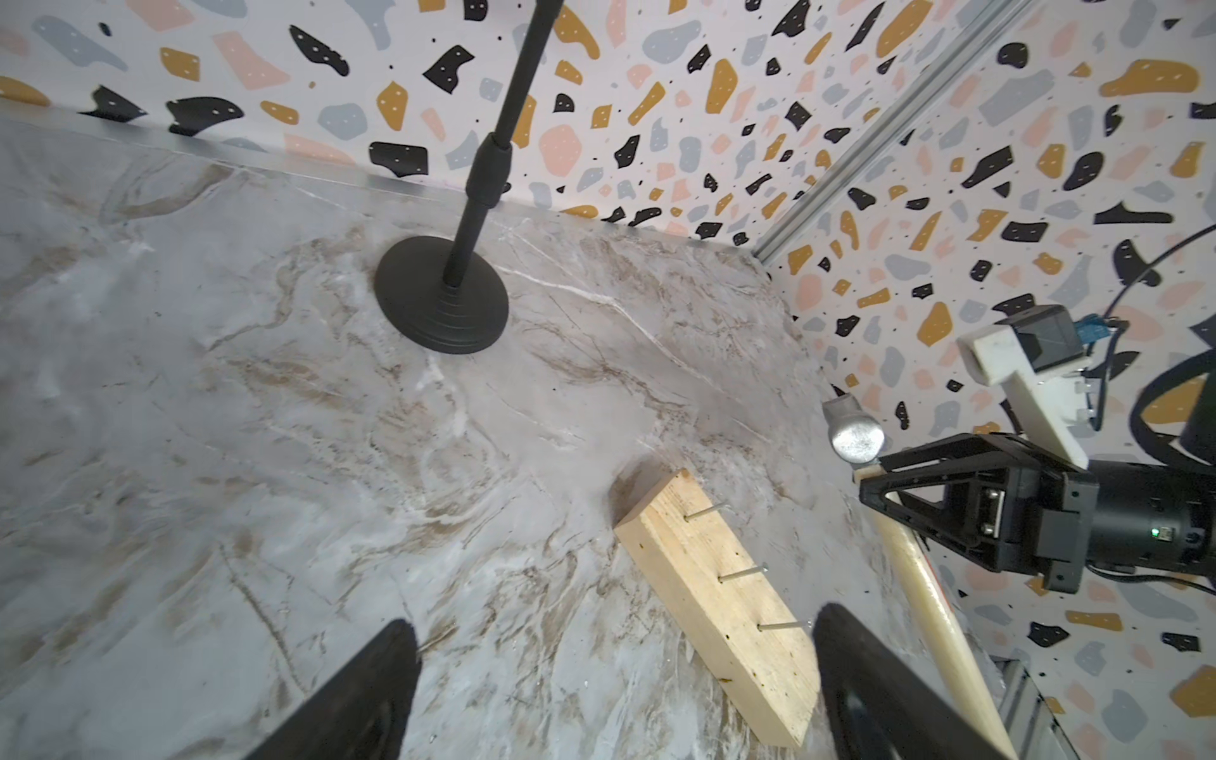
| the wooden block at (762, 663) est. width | 8.3 cm |
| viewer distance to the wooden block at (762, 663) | 33.2 cm |
